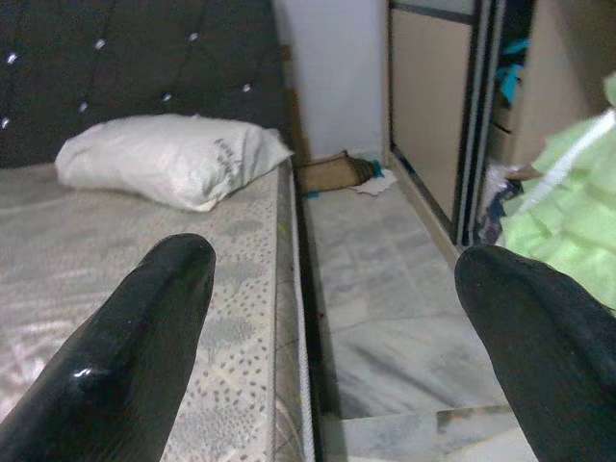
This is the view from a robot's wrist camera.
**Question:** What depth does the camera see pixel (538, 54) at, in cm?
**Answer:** 93.4 centimeters.

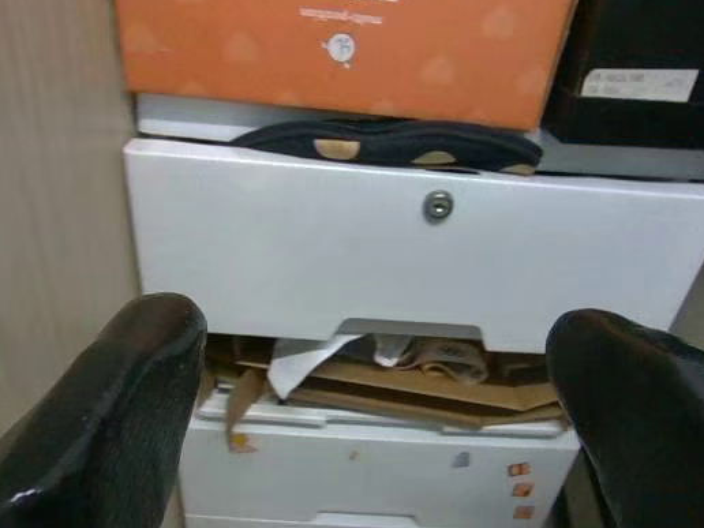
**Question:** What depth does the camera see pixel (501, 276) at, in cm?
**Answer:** 42.9 centimeters.

